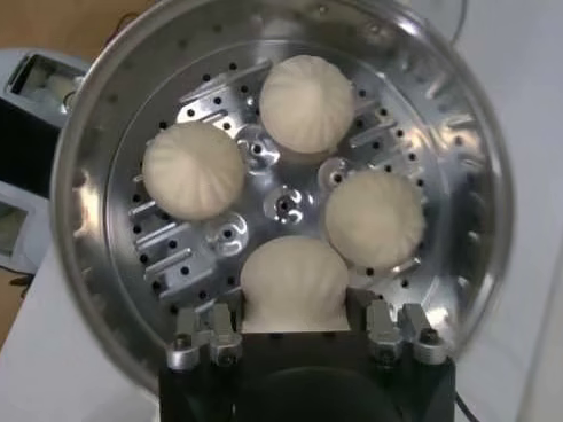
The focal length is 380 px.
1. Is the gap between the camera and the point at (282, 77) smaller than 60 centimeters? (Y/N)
Y.
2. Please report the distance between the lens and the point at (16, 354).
Roughly 0.418 meters.
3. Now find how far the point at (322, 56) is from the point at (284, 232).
Roughly 0.148 meters.
